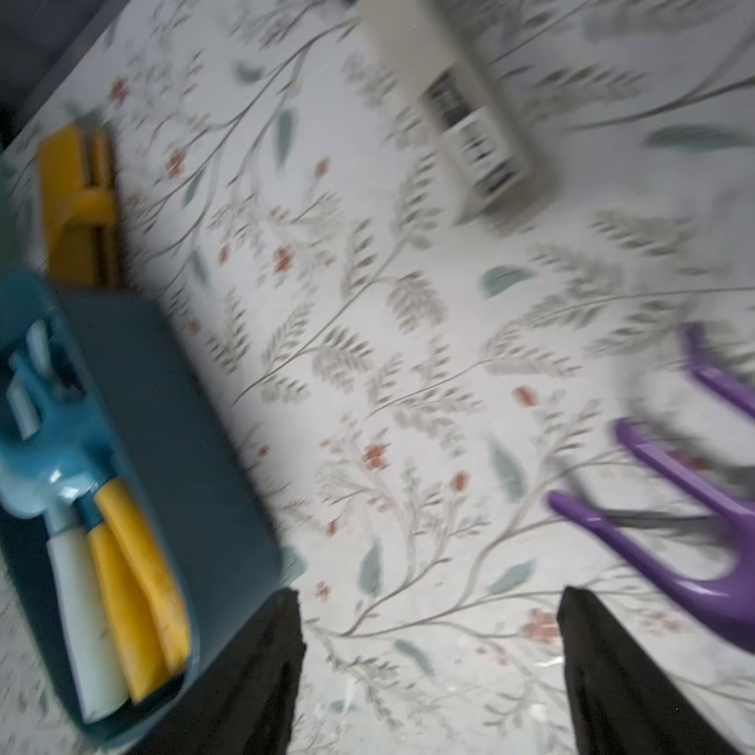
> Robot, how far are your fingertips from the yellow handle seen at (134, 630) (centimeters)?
about 25.2 centimeters
